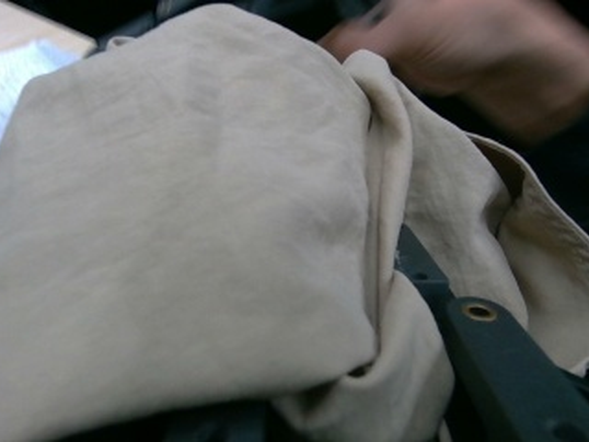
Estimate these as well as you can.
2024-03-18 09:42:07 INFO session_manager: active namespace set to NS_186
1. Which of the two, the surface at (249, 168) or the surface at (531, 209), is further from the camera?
surface at (531, 209)
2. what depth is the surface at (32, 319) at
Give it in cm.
6.1
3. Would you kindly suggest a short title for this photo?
Folded Fabric by a Gripper
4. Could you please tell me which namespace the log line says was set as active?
The active namespace was set to NS_186.
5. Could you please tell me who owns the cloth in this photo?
Sorry, the photo can't show that.
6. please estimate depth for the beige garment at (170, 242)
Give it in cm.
6.6
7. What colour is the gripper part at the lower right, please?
Dark, nearly black.
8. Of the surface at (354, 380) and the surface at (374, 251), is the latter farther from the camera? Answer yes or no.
yes
